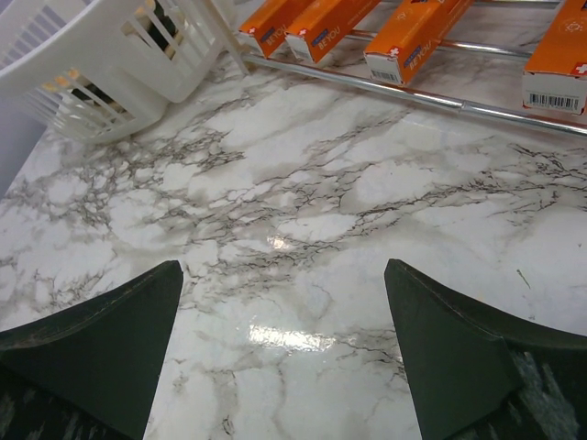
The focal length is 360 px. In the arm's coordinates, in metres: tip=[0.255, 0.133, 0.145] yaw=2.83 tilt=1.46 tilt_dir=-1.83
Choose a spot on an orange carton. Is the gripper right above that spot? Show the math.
Orange carton: pixel (555, 72)
Where the gripper would land: (371, 343)
Gap right in the picture ≈ 0.149 m
Gap up in the picture ≈ 0.126 m
Picture right, in the arm's axes = (cos(yaw), sin(yaw)) = (cos(2.83), sin(2.83)) = (-0.952, 0.307)
Picture up, in the arm's axes = (-sin(yaw), cos(yaw)) = (-0.307, -0.952)
Move = gap right × picture right + gap up × picture up = 0.149 × (-0.952, 0.307) + 0.126 × (-0.307, -0.952) = (-0.181, -0.074) m
Goal = tip + move = (0.255, 0.133) + (-0.181, -0.074) = (0.074, 0.059) m
Distance to move = √((-0.181)² + (-0.074)²) = 0.196 m
Lined up (within 0.02 m)? 0.196 ≥ 0.02, so no
